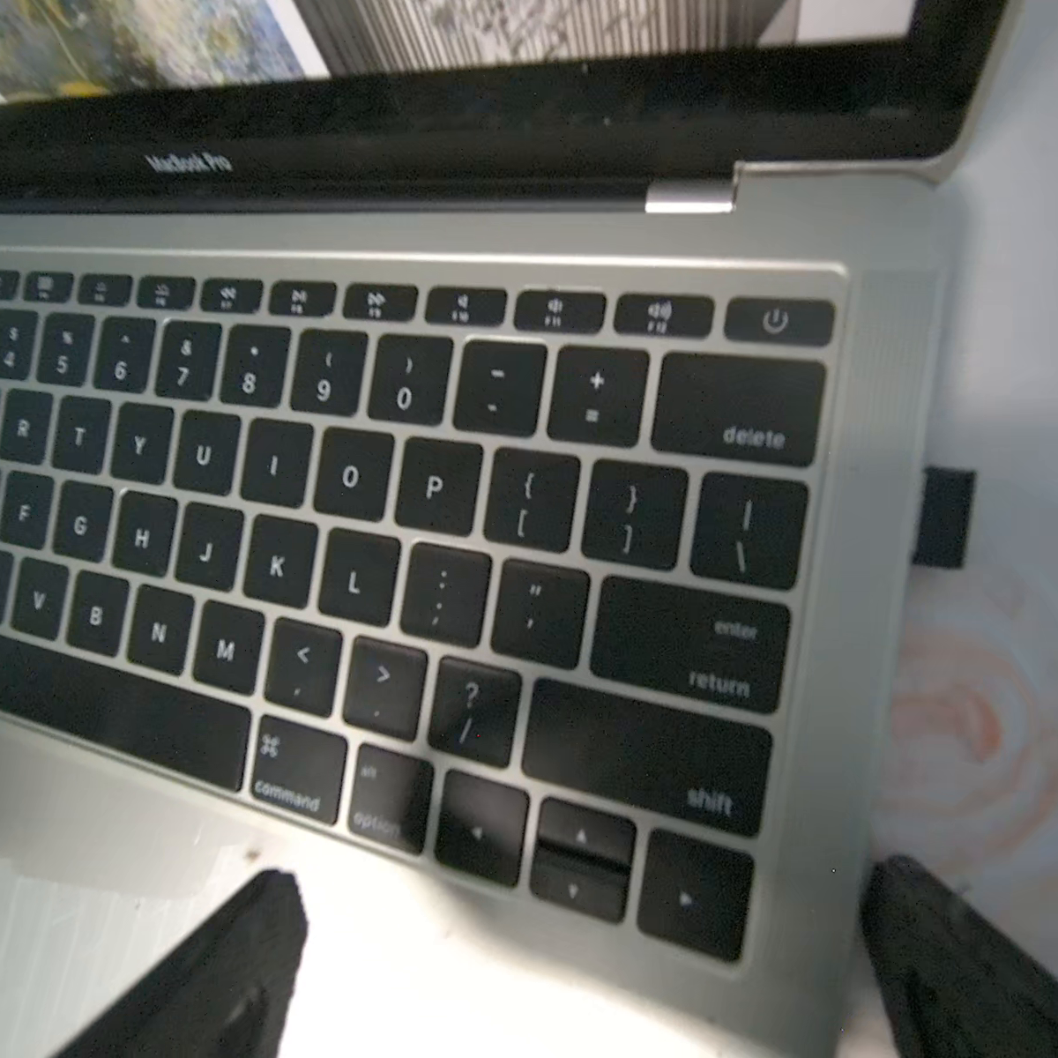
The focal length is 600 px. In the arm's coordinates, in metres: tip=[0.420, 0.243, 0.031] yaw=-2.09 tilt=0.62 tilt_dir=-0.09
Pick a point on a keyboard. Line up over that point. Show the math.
Keyboard: pixel (362, 538)
Spot straight below the gripper: (580, 866)
Gap right in the picture: about -0.046 m
Gap up in the picture: about 0.053 m
Picture right, in the arm's axes = (cos(yaw), sin(yaw)) = (cos(-2.09), sin(-2.09)) = (-0.496, -0.868)
Picture up, in the arm's axes = (-sin(yaw), cos(yaw)) = (0.868, -0.496)
Move = gap right * picture right + gap up * picture up = -0.046 * (-0.496, -0.868) + 0.053 * (0.868, -0.496) = (0.069, 0.014) m
Target = tip + move = (0.420, 0.243) + (0.069, 0.014) = (0.489, 0.257) m
Distance to move = sqrt(0.069^2 + 0.014^2) = 0.070 m
Already lined up (within 0.02 m)? 0.070 >= 0.02, so no
